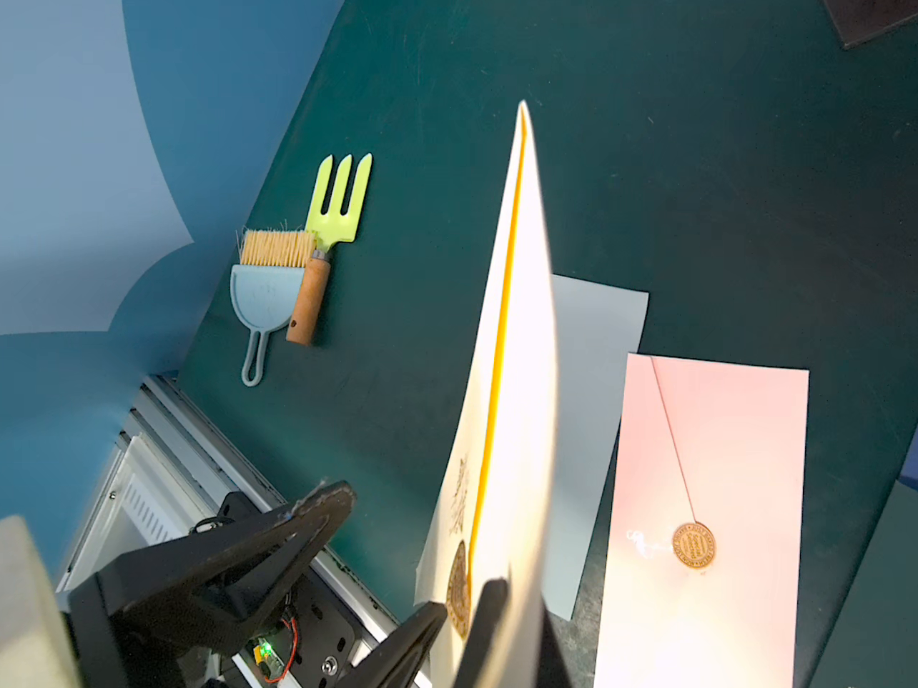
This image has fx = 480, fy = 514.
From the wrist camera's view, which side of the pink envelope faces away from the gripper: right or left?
right
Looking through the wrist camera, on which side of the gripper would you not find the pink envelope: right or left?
left
